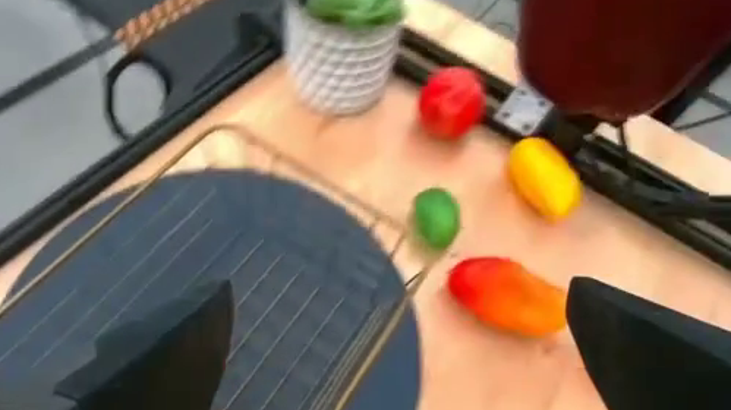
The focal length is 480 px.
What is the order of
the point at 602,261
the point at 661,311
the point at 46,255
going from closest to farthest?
the point at 661,311, the point at 46,255, the point at 602,261

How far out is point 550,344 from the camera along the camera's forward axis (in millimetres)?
468

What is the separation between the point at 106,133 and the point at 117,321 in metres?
1.327

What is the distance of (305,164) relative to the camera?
54.8 centimetres

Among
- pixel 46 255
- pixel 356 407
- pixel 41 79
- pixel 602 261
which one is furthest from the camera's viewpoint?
pixel 41 79

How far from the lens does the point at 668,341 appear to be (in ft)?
0.245

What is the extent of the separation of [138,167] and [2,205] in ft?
3.892

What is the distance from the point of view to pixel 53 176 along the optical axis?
1443 millimetres

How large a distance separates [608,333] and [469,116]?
48.2 centimetres

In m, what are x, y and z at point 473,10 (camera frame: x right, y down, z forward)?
(0.498, -0.894, 2.200)

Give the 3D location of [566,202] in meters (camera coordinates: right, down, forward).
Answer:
(0.215, -0.002, 0.511)

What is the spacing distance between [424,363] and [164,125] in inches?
14.96

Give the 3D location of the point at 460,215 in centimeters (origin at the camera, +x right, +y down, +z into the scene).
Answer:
(10.7, 1.3, 53.8)

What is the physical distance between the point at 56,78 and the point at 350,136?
1.552m

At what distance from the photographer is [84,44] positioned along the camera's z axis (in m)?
1.742

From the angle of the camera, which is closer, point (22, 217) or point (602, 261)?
point (22, 217)

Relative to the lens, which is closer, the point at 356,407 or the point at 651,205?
the point at 356,407

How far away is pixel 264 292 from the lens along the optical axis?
457mm

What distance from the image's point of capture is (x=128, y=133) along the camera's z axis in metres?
1.411

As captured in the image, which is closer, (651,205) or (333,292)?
(333,292)

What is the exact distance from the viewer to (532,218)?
0.547m

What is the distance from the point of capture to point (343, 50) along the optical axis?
0.507m

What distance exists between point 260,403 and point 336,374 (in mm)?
70
